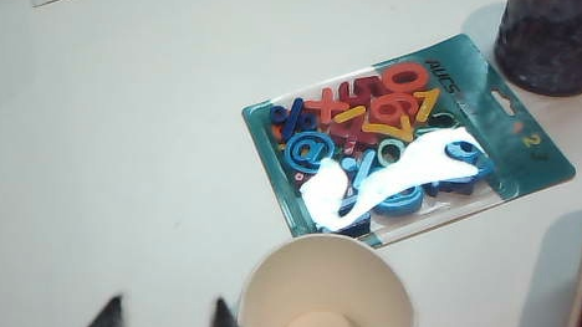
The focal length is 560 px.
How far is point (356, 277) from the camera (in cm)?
27.5
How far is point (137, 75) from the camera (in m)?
0.45
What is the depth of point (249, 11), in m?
0.48
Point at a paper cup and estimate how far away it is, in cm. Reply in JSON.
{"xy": [326, 310], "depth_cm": 31.5}
